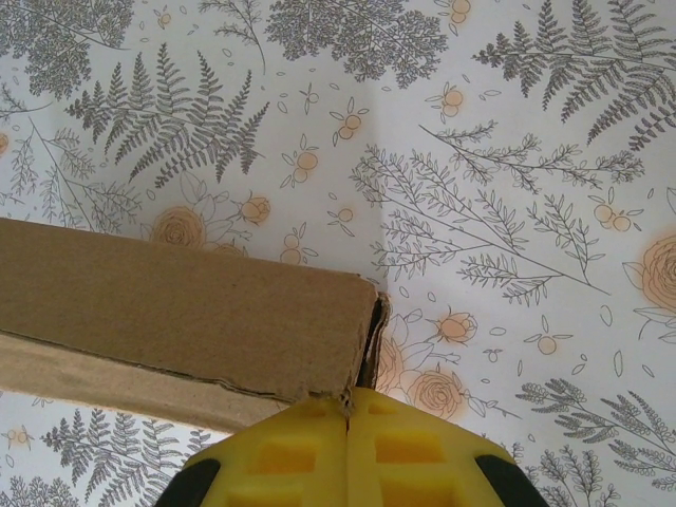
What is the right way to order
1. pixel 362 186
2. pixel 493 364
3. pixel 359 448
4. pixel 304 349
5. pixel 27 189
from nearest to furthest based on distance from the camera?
1. pixel 359 448
2. pixel 304 349
3. pixel 493 364
4. pixel 362 186
5. pixel 27 189

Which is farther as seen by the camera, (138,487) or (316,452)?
(138,487)

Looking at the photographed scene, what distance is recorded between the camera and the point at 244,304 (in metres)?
0.10

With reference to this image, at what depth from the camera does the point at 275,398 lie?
0.08 metres

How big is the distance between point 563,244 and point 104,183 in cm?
29.8

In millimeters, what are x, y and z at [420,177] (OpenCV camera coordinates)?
(47, -44, 243)

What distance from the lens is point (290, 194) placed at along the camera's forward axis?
25.8cm

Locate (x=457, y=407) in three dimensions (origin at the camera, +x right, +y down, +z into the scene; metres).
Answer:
(0.064, 0.084, 0.224)

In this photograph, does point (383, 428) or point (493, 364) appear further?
point (493, 364)

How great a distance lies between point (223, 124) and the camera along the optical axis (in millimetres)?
274

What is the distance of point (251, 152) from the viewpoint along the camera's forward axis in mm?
267

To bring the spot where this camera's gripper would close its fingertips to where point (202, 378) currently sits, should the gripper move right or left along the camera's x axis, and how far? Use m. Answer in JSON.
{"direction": "left", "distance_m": 0.029}

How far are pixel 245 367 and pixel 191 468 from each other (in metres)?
0.02

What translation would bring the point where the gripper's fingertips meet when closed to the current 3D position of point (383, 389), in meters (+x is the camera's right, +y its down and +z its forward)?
(0.023, 0.041, 0.139)

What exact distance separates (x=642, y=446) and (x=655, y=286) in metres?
0.08

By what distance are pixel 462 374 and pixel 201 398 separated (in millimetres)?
175

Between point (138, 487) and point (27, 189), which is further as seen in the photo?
point (27, 189)

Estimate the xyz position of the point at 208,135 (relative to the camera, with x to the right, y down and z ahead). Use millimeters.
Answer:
(-89, -78, 275)

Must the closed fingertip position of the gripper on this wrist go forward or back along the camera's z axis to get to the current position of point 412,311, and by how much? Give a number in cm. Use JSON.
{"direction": "forward", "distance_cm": 14.2}

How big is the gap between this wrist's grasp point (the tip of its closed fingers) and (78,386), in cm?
6.4

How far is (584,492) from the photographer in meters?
0.21

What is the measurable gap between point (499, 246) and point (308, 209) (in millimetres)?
113

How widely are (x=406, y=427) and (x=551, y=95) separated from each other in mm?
229

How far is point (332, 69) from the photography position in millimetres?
263

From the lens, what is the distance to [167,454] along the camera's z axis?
0.25m

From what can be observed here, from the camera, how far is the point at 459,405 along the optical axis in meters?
0.22

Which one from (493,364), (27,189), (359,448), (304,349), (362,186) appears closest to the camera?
(359,448)
